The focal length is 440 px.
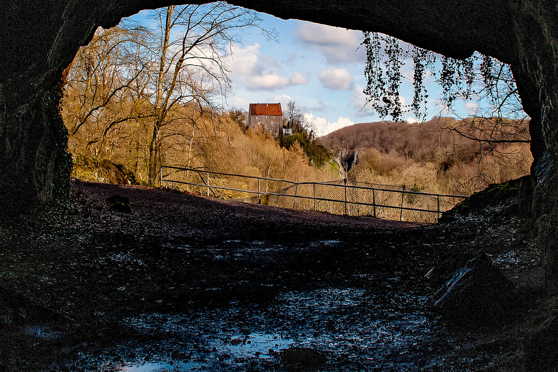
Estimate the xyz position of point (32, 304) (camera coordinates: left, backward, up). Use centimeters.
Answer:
(232, -419, -112)

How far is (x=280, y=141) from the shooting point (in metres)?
56.9

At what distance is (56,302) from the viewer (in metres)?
4.50

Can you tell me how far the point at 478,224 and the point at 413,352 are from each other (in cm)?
428

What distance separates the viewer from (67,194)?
7.35 metres

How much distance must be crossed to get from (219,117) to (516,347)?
47.7 feet

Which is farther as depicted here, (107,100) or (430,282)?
(107,100)

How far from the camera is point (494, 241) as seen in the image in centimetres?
619

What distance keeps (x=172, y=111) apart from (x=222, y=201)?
5.10 metres

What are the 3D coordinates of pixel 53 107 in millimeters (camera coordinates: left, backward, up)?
(3161, -6255, 1107)

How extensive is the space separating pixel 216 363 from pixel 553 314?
9.64 feet

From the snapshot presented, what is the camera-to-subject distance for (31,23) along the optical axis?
5152 mm

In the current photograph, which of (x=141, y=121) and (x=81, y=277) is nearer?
(x=81, y=277)

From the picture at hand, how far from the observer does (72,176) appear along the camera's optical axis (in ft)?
46.2

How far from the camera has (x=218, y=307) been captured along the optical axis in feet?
15.3

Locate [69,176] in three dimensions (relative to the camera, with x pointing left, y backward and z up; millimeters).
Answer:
(3445, -7292, 150)

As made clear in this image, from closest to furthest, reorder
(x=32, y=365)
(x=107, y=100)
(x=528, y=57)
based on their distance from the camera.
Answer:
(x=32, y=365) → (x=528, y=57) → (x=107, y=100)

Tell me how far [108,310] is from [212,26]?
13.2m

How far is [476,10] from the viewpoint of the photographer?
5.04 metres

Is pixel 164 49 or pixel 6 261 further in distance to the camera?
pixel 164 49

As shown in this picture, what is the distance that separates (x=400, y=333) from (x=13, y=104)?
506 cm

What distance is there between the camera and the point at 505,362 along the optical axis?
313 centimetres

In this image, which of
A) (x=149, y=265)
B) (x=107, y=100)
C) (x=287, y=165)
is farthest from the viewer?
(x=287, y=165)
